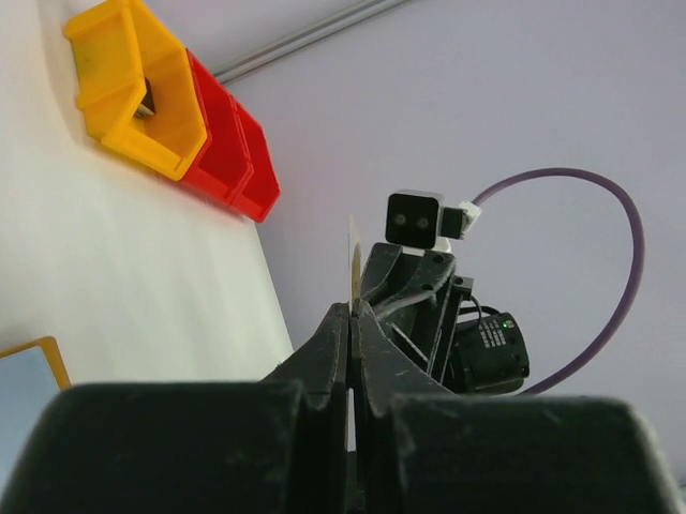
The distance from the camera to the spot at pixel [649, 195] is 73 centimetres.
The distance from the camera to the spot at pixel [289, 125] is 87 centimetres.
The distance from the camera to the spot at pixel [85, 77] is 44 centimetres.
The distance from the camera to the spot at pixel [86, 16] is 44 centimetres.
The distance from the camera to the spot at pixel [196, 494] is 3 centimetres.
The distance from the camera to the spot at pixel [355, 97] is 84 centimetres.
